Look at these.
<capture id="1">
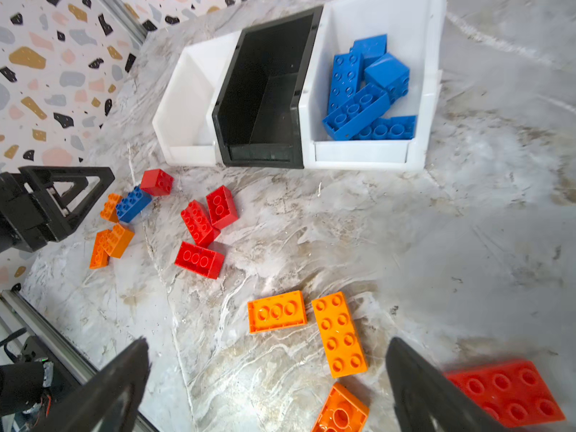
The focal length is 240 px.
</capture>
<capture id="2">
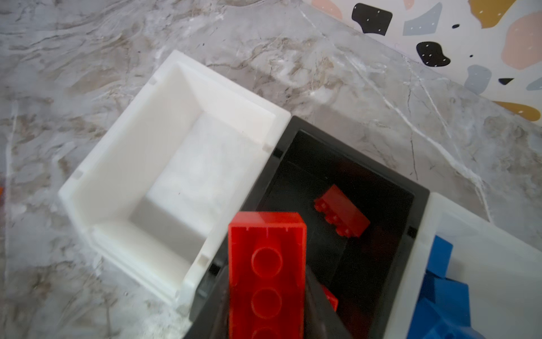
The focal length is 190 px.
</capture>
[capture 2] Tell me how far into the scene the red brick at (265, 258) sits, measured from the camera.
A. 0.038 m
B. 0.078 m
B

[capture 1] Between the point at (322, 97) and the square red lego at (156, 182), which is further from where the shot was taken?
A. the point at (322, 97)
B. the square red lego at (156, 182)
B

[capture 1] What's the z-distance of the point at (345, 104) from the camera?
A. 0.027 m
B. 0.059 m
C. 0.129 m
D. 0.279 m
D

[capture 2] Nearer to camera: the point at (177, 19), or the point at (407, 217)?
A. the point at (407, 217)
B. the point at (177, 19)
A

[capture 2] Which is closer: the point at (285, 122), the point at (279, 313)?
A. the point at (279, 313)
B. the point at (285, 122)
A

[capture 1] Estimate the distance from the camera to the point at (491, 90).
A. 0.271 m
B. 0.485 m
A

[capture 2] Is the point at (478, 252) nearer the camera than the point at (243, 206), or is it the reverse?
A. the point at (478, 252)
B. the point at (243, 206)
B

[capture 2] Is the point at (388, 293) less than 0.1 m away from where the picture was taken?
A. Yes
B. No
B

